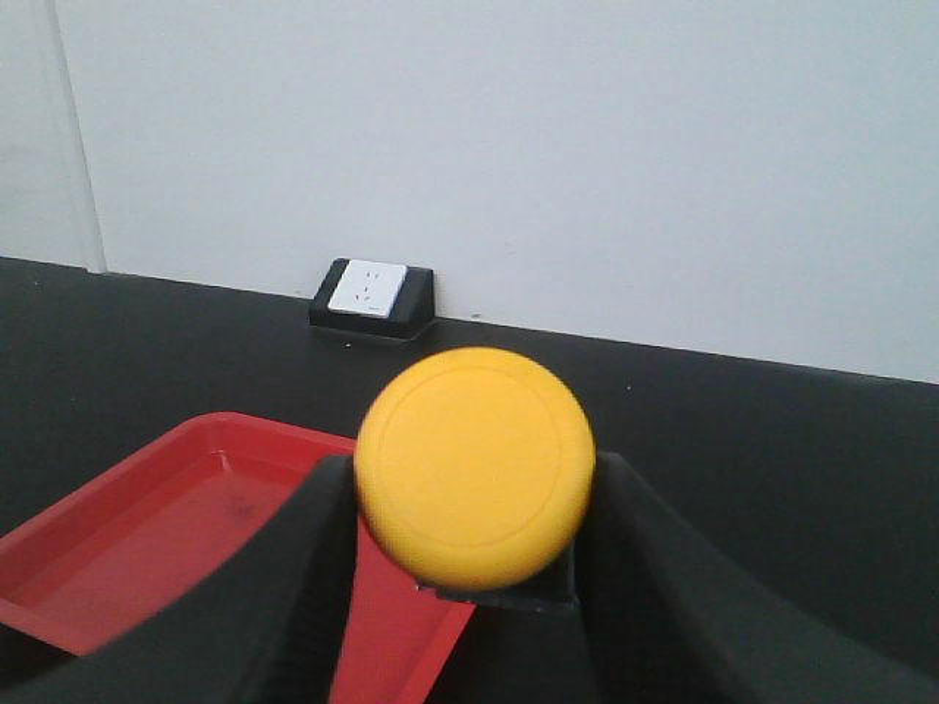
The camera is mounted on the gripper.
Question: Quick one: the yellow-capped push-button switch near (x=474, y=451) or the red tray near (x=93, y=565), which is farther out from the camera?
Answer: I think the red tray.

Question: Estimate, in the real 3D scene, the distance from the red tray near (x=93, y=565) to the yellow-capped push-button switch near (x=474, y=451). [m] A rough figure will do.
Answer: Estimated: 0.53 m.

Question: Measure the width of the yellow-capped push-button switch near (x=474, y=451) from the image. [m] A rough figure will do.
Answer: roughly 0.04 m

